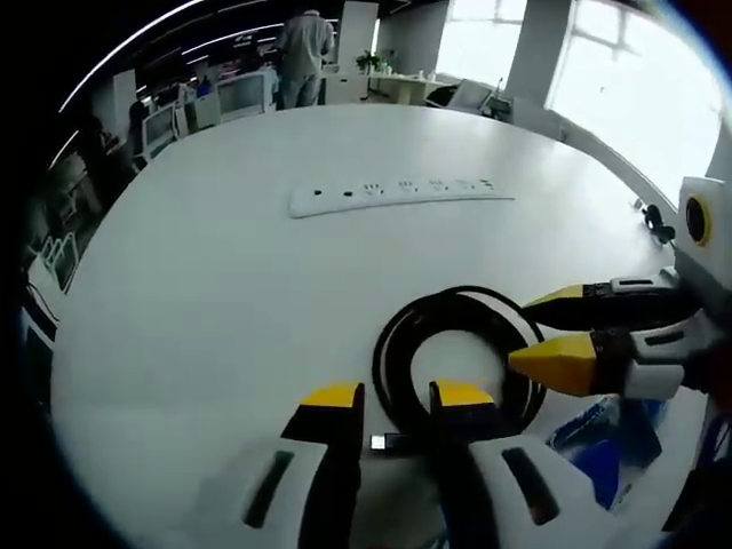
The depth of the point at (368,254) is 19.5 centimeters.
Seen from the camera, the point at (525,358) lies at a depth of 9.8 centimeters.
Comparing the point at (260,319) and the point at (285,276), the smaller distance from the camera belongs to the point at (260,319).
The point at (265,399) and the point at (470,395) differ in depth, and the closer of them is the point at (470,395).
